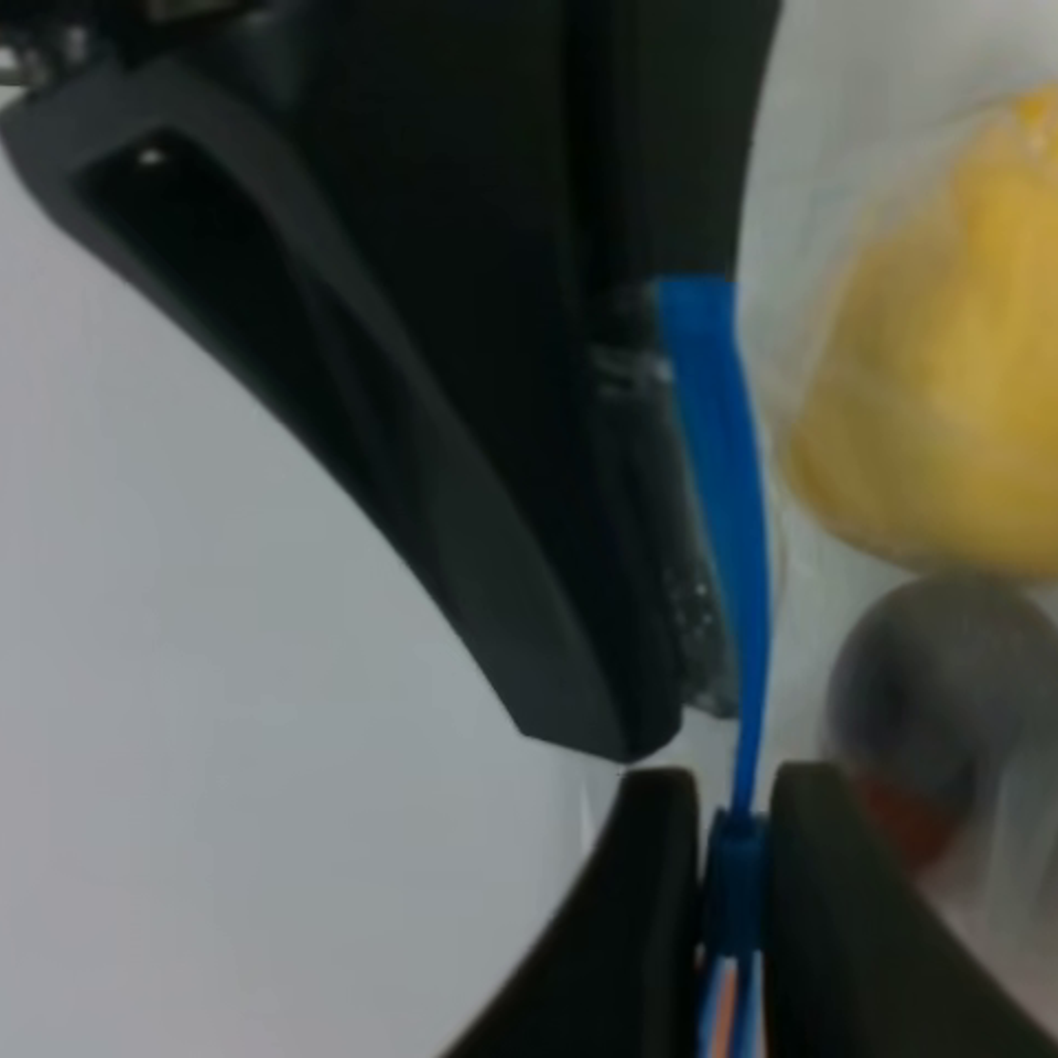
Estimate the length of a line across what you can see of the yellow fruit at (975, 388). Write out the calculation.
True span ≈ 7.5 cm
Edge pixels: (956, 560), (1008, 113)
Span in the image = √((1008 − 956)² + (560 − 113)²) = 450 px
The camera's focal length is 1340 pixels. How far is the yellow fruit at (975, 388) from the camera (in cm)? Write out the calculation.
Distance from the camera = focal length × true span / span in the image = 1340 × 7.5 / 450 = 22.3 cm
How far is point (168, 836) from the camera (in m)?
0.47
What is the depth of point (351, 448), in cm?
12.9
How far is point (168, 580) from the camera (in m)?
0.46
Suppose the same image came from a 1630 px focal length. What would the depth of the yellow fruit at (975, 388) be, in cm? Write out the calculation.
Distance from the camera = focal length × true span / span in the image = 1630 × 7.5 / 450 = 27.2 cm
